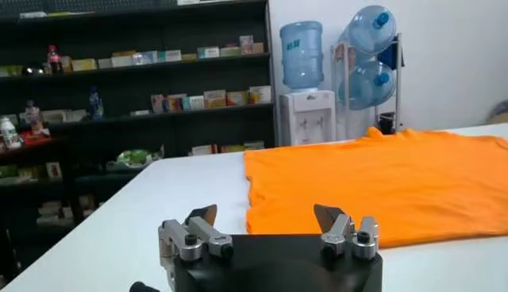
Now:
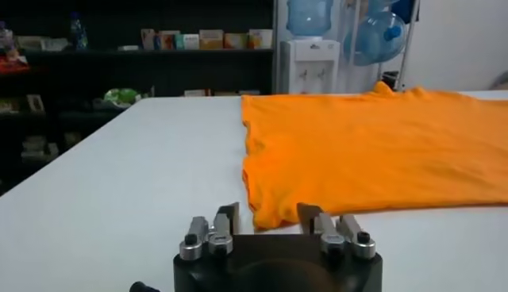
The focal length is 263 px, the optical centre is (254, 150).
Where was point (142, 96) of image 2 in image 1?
[152, 155]
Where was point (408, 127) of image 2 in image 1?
[399, 168]
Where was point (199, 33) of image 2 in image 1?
[204, 94]
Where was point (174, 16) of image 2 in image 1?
[180, 81]
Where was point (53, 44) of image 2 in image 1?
[73, 116]
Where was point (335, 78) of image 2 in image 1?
[334, 124]
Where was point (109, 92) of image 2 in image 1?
[121, 154]
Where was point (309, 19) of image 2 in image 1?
[303, 74]
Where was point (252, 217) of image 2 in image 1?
hidden
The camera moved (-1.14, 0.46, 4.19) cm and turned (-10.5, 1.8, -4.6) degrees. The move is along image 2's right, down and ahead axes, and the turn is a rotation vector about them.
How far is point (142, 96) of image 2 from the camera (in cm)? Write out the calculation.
Same point in image 1: (152, 155)
Lens distortion: small
Without the rotation = (152, 155) rotated by (10.5, -1.8, 4.6) degrees = (142, 97)
Disparity in y = 97 − 96 = 1 px, too small to triangulate
Depth ≈ 174.0 cm
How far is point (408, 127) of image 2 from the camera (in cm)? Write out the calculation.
Same point in image 1: (399, 168)
Lens distortion: small
Without the rotation = (399, 168) rotated by (10.5, -1.8, 4.6) degrees = (388, 131)
Disparity in x = 388 − 408 = -20 px
Pixels from centre = 388 − 254 = 134 px
Depth = (focal length × move right − pixels from centre × move ahead) ÷ disparity = (263 × (-1.14) − 134 × 4.19) ÷ (-20) = (-299.82 − 561.46) ÷ (-20) = -861.28 ÷ (-20) = 43.1 cm
